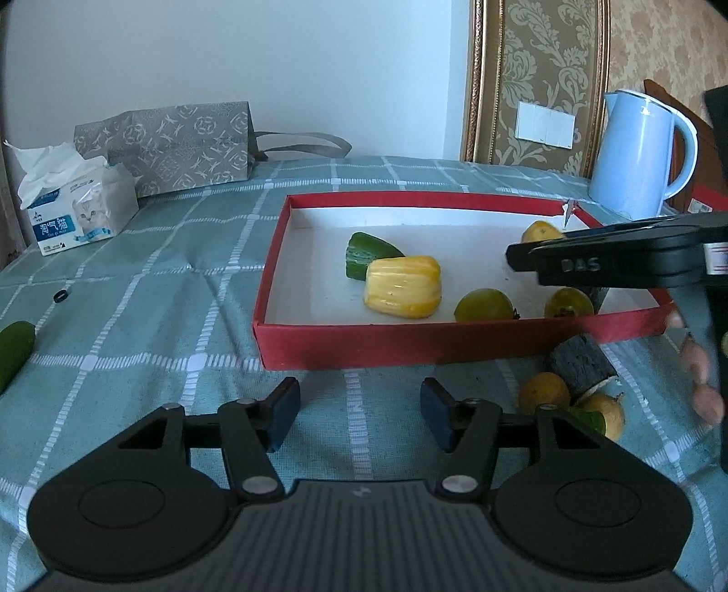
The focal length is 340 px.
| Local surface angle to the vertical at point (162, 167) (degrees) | 24 |
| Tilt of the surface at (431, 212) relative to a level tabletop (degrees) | 69 |
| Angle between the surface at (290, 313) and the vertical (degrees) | 89 |
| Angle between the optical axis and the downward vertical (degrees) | 54 |
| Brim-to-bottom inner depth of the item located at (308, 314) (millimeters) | 30 |
